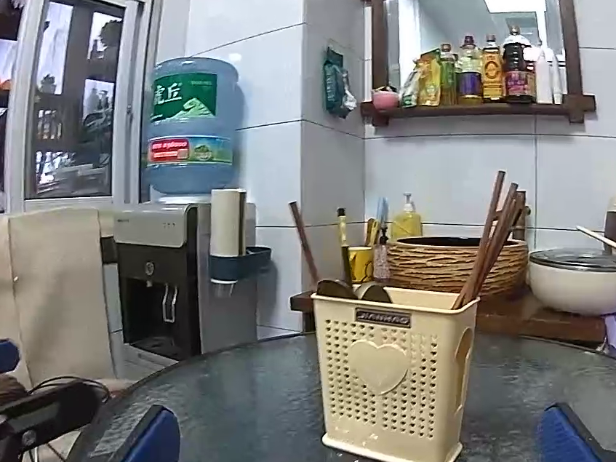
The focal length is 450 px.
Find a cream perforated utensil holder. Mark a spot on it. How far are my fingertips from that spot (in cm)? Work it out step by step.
Where the fingertips would meet: at (361, 400), depth ≈ 12.9 cm
Cream perforated utensil holder: at (396, 364), depth ≈ 37.9 cm
Forward = object depth - fingertip depth = 37.9 - 12.9 = 25.0 cm
Right of the fingertips ≈ 3.2 cm
Down from the fingertips ≈ 3.8 cm
Distance = √(forward² + right² + down²) = √(25.0² + 3.2² + 3.8²) = 25.5 cm
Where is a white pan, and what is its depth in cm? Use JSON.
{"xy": [566, 278], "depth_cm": 90.7}
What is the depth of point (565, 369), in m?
0.627
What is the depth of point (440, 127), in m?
1.422
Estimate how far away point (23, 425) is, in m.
0.118
